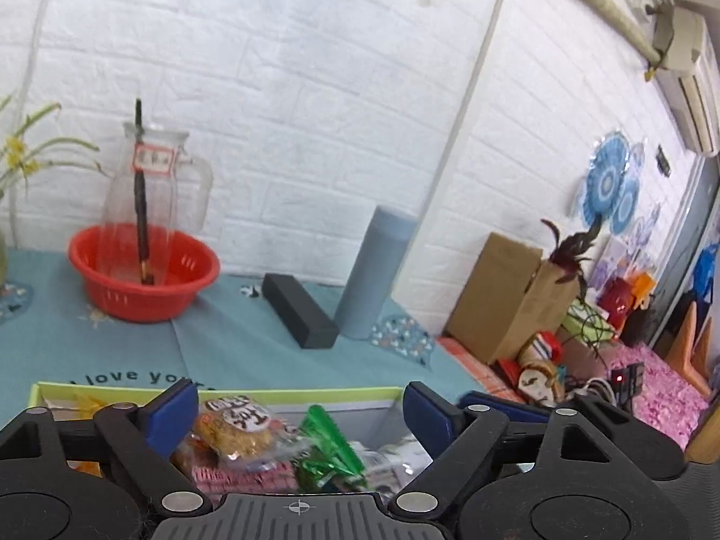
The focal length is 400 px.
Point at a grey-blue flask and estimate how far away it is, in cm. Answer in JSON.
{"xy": [374, 273], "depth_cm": 52.5}
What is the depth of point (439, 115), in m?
0.61
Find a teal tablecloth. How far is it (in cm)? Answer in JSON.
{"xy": [29, 353], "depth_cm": 32.0}
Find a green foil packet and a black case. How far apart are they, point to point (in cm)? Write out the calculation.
Green foil packet: at (329, 447), depth ≈ 21.8 cm
Black case: at (300, 317), depth ≈ 50.9 cm
Gap across the image ≈ 6.1 cm
Depth gap = 50.9 - 21.8 = 29.1 cm
Straight-line distance = sqrt(gap across the image^2 + depth gap^2) = sqrt(6.1^2 + 29.1^2) = 29.7 cm
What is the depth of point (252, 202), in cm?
57.8
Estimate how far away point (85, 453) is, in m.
0.08
